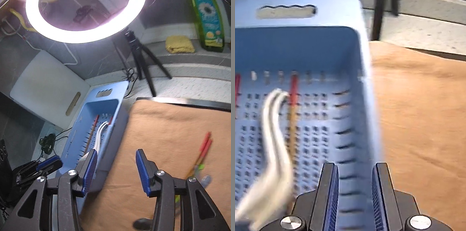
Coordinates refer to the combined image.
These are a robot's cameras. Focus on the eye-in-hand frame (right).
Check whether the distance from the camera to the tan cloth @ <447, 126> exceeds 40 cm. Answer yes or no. No
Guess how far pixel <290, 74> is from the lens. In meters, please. Along the camera's viewing axis, pixel <290, 74> is 0.317 m out.
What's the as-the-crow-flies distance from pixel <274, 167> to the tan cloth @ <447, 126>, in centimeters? The vector from pixel <274, 167> to the tan cloth @ <447, 126> has a length of 18.7 cm.
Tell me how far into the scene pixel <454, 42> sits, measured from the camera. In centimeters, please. The depth of pixel <454, 42> is 43.5 cm.
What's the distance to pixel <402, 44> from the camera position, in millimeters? The distance between the lens and pixel <402, 44> is 407 mm.
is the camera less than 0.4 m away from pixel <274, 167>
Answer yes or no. Yes
